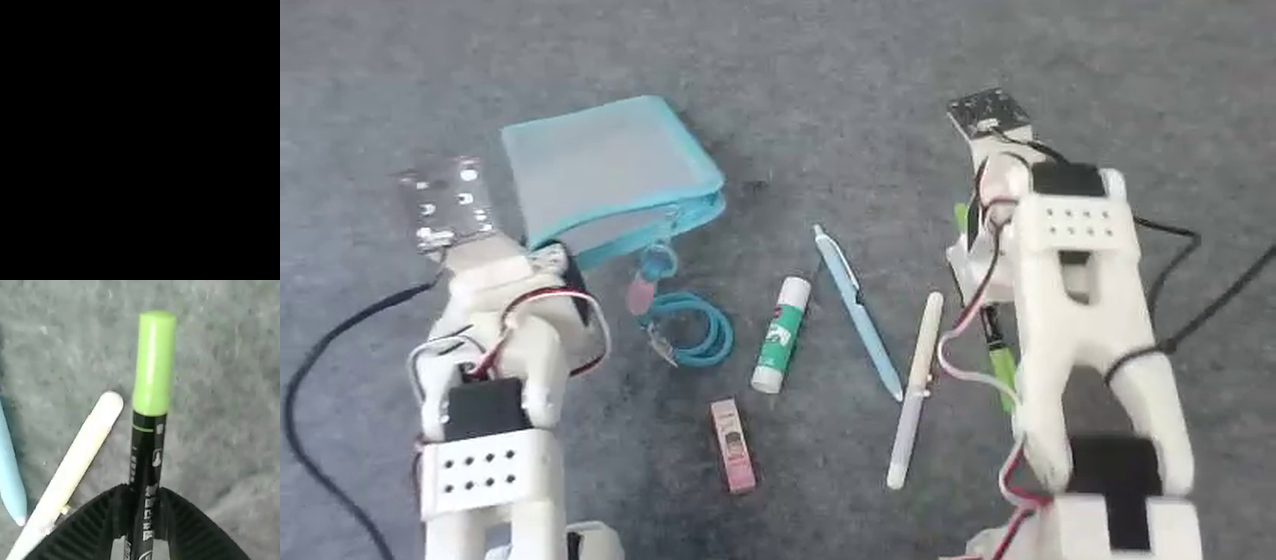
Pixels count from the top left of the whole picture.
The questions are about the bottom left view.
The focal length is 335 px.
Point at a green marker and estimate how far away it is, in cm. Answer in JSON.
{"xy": [153, 362], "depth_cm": 9.9}
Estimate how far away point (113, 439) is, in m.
0.164
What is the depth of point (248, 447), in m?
0.166
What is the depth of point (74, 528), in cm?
10.3
